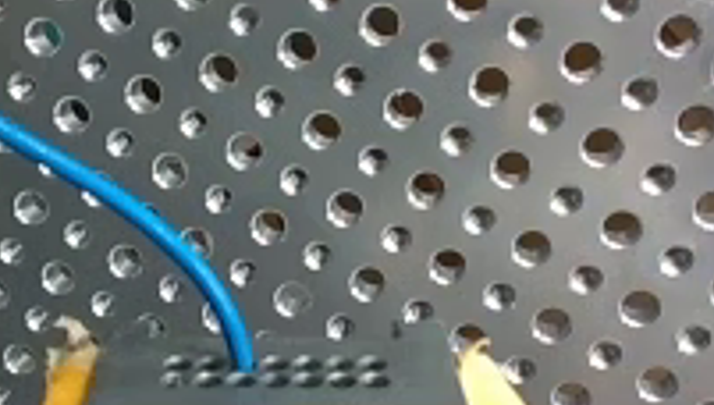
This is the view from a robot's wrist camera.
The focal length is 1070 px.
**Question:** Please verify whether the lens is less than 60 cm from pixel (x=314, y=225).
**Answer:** yep

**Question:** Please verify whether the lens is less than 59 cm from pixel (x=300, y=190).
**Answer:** yep

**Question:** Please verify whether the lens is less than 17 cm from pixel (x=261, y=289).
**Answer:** nope

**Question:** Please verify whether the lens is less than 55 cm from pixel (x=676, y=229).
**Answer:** yep

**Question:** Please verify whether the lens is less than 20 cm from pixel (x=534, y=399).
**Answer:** nope

